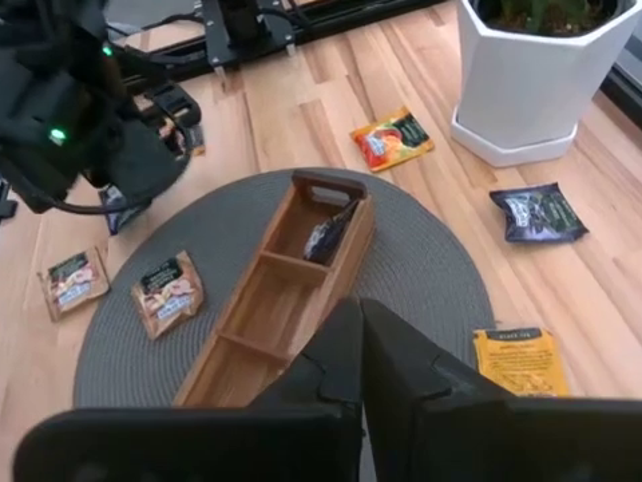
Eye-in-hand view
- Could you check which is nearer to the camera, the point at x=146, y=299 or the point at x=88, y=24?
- The point at x=88, y=24.
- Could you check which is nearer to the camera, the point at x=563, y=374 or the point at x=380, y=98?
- The point at x=563, y=374.
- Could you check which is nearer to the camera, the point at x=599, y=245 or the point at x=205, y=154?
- The point at x=599, y=245.
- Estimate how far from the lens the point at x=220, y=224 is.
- 46.4 centimeters.
